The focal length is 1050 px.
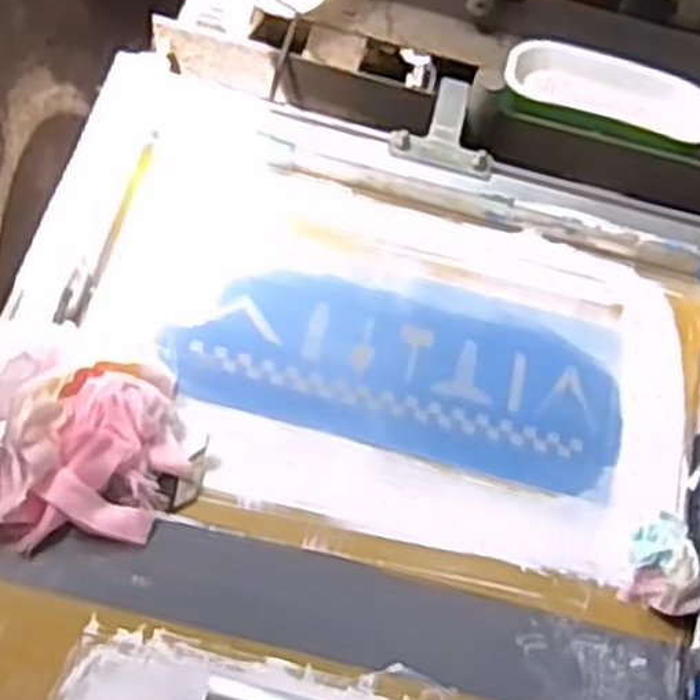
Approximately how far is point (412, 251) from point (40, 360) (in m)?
0.307

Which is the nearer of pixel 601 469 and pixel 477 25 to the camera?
pixel 601 469

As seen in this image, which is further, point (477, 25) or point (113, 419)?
point (477, 25)

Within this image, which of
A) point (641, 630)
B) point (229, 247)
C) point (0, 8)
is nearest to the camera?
point (641, 630)

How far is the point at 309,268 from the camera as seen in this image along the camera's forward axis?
828 mm

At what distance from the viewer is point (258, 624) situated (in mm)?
664

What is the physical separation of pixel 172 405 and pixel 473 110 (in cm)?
37.8

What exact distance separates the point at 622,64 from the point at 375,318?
0.355 m

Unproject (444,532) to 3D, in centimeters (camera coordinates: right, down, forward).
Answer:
(6.6, 12.8, 72.6)

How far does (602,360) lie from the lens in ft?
2.676

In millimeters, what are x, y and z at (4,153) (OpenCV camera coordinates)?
(-492, -273, 1541)

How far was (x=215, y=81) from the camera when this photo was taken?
2.973 feet

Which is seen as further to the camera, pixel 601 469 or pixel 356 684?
pixel 601 469

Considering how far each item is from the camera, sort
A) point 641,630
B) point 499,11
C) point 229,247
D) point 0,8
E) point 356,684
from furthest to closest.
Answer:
1. point 0,8
2. point 499,11
3. point 229,247
4. point 641,630
5. point 356,684

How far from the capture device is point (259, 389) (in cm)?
75.9

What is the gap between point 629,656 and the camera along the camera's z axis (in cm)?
67.8

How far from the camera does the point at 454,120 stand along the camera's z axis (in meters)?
0.900

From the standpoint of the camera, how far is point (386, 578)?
27.01 inches

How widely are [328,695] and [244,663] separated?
5.6 centimetres

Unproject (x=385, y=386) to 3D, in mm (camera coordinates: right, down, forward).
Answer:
(26, 29, 778)

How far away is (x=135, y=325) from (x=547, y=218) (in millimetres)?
341

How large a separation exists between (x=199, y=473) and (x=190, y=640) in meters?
0.116

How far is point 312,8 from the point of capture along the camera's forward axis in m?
1.022
